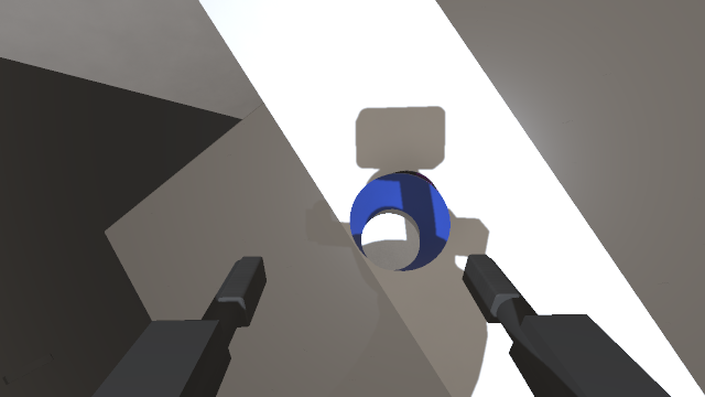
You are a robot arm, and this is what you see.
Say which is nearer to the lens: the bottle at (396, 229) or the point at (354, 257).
bottle at (396, 229)
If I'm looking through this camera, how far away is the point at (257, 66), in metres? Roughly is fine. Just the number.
0.29
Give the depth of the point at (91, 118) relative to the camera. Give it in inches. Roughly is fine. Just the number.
55
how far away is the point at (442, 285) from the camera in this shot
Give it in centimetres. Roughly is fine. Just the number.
26
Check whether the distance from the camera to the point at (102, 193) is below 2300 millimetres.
Yes.
